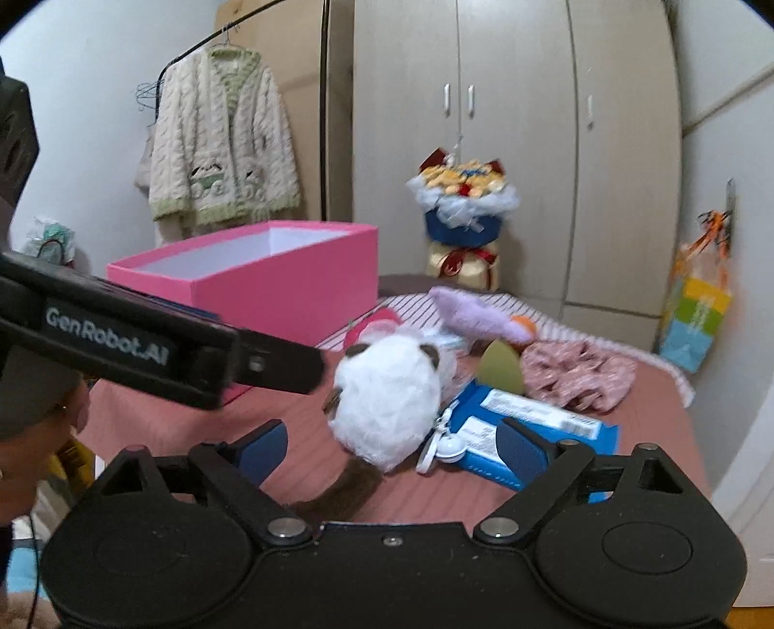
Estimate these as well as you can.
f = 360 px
the white plush at (385, 413) observed depth: 20.9cm
the purple plush at (463, 313) real-world length: 10.5cm
the white plush at (385, 413) est. width: 7.5cm
